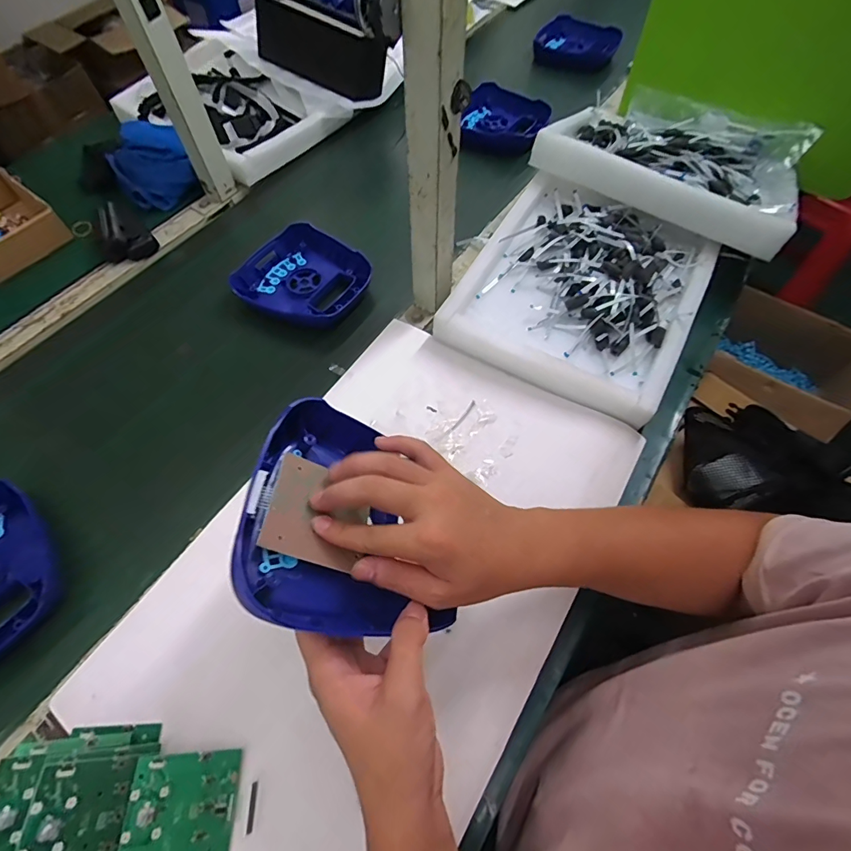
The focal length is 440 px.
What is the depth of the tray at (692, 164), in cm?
66.2
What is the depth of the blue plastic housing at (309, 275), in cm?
65.4
